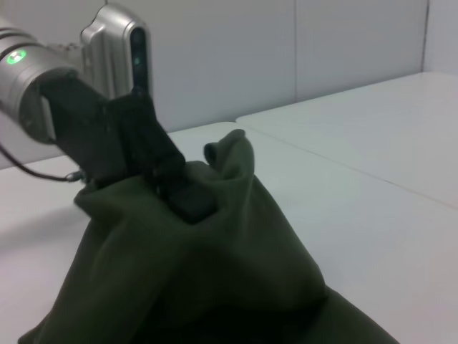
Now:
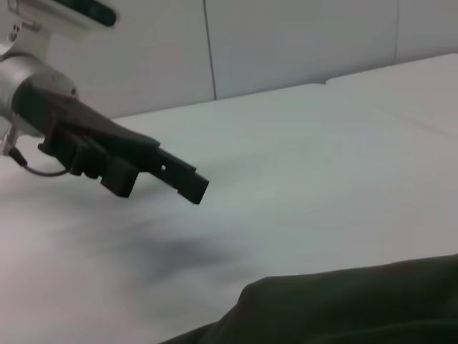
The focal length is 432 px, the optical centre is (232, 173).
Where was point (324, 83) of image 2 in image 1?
[234, 121]
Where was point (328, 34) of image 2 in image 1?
[234, 77]
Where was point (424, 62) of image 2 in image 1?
[320, 100]
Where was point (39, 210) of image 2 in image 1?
out of view
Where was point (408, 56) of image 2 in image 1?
[306, 95]
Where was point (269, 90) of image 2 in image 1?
[183, 130]
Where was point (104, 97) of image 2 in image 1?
[13, 142]
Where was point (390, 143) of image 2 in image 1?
[291, 171]
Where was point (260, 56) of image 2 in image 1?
[171, 98]
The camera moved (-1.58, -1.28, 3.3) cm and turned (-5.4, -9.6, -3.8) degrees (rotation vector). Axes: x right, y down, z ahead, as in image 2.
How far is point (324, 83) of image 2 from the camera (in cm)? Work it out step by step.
In image 1: (234, 121)
Lens distortion: small
Corrected for the turn = (234, 121) rotated by (5.4, 9.6, 3.8) degrees = (313, 81)
Parallax in x = 313 − 324 = -11 px
Pixels from centre = 313 − 232 = 81 px
Depth = (focal length × move right − pixels from centre × move ahead) ÷ parallax = (432 × (-1.58) − 81 × 3.3) ÷ (-11) = (-682.56 − 267.3) ÷ (-11) = -949.86 ÷ (-11) = 86.4 cm
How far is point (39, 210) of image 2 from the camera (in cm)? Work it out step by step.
In image 1: out of view, so can't triangulate
Depth by eye ≈ 49.1 cm
